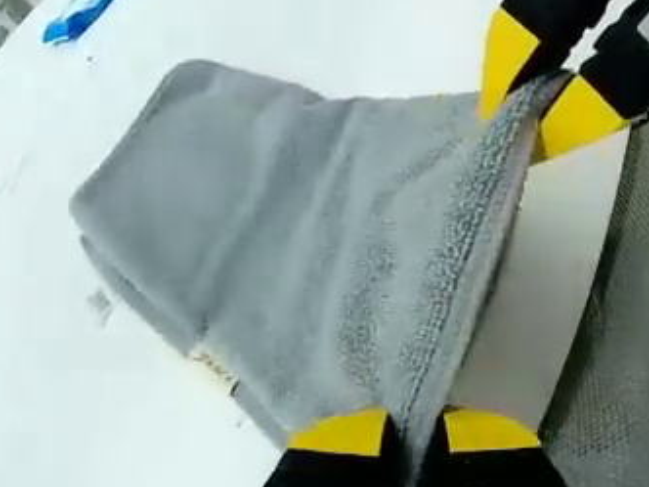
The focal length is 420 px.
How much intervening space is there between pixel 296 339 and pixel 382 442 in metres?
0.135

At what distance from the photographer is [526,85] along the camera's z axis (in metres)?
0.120

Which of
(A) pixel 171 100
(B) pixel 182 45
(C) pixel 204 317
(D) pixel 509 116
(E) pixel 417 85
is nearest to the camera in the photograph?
(D) pixel 509 116

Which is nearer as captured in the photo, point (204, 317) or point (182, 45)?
point (204, 317)

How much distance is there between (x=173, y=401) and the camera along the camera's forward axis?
0.241 meters

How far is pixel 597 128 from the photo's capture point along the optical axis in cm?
10.0

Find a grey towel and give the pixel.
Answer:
(307, 231)

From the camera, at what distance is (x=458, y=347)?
0.343ft

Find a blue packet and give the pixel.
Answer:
[90,4]

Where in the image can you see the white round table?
[53, 409]

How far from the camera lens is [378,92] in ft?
0.930

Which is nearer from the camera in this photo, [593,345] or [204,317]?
[593,345]

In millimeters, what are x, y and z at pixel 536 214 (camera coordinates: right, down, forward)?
(123, -17, 220)

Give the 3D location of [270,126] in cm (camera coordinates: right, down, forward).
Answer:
(-3.9, -7.9, 27.6)

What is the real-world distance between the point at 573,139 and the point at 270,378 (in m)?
0.189

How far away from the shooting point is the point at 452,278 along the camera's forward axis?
0.109 metres

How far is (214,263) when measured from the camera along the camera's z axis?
0.256 meters

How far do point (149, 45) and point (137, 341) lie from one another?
32.6cm

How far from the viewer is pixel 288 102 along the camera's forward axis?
281 mm

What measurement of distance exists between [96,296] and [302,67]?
0.243m
